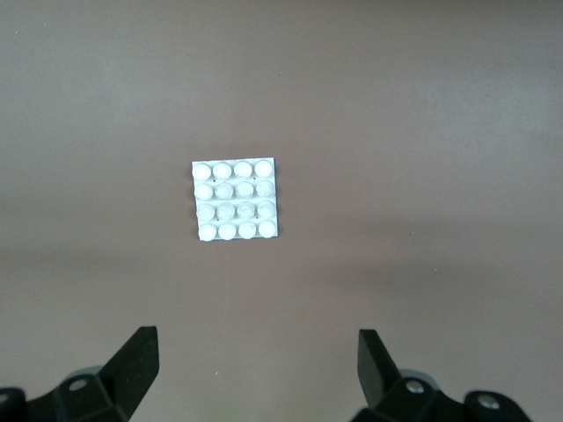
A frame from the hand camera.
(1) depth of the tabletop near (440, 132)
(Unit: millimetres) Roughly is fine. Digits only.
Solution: 535
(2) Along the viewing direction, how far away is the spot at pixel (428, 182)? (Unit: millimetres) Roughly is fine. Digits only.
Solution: 550
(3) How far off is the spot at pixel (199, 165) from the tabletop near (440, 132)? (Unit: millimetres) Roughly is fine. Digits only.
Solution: 380
